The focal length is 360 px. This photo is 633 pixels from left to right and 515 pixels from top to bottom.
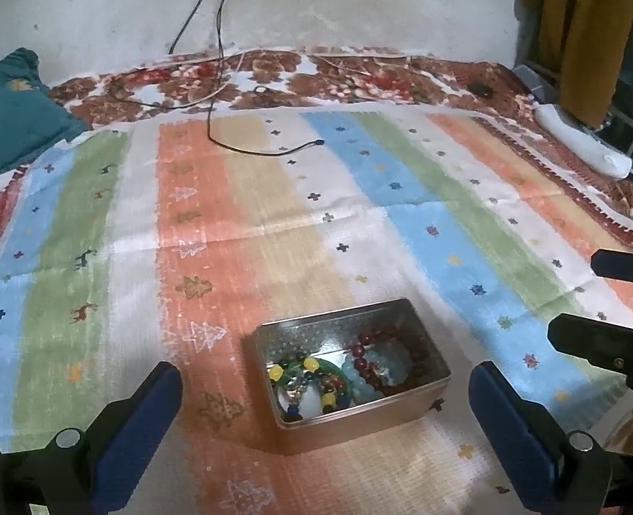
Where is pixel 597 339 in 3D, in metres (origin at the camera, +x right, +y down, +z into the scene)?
(0.113, 0.032, 0.107)

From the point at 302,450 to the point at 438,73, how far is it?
1.20m

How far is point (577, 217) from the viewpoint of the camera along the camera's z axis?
1.974ft

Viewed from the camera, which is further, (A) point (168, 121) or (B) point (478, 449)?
(A) point (168, 121)

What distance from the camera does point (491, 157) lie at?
73.3 centimetres

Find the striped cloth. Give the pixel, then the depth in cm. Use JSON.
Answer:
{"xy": [259, 210], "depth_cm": 49.4}

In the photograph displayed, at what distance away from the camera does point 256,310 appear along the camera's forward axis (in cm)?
36.7

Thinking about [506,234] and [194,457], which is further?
[506,234]

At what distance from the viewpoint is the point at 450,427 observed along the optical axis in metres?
0.28

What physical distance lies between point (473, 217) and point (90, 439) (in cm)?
57.4

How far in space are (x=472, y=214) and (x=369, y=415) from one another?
1.357 feet

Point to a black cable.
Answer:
[265, 154]

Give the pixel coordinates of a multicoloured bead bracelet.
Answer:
[309, 383]

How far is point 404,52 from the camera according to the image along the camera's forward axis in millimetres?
1092

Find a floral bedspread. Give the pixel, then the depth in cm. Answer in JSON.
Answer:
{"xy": [377, 72], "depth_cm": 98.4}

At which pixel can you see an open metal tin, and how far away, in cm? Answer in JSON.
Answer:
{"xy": [426, 348], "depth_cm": 28.3}

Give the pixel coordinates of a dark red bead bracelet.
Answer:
(391,354)

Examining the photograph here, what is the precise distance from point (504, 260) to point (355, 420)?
1.167ft

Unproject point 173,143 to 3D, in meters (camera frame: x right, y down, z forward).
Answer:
(-0.271, -0.217, 0.614)

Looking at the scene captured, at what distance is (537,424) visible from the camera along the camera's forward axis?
0.07 metres

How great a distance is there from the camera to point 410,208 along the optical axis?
52.4 cm

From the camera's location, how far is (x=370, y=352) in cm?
33.3

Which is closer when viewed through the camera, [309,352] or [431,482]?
[431,482]
